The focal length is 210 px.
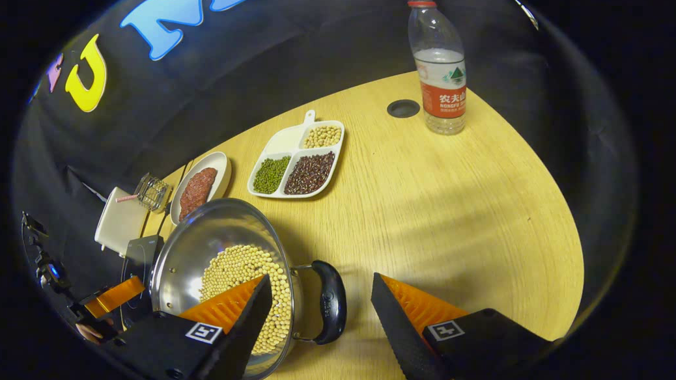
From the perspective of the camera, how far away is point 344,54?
14.13 inches

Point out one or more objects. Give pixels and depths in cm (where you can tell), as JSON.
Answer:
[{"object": "pot", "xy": [196, 246], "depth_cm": 26.3}, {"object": "bare table", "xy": [456, 215], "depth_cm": 19.0}, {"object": "water bottle", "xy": [441, 71]}]

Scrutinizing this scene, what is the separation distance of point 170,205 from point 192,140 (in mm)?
238

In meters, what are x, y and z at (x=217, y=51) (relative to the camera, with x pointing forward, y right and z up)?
(0.301, -0.252, 0.349)

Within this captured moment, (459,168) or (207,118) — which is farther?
(207,118)

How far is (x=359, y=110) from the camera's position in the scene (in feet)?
1.178

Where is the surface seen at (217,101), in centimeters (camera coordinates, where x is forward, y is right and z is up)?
(41.6, -29.7, 25.7)

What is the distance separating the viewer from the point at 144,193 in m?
0.411

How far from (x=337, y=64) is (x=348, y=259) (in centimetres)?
42.8

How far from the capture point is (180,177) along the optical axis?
530 millimetres

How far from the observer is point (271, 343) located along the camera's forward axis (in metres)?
0.169

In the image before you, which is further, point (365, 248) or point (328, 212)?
point (328, 212)

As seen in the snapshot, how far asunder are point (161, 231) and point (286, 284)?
0.454 metres

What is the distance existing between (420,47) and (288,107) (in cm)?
37.5

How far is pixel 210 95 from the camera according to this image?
0.398 meters

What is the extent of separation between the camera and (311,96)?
1.465 feet

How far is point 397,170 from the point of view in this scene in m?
0.251
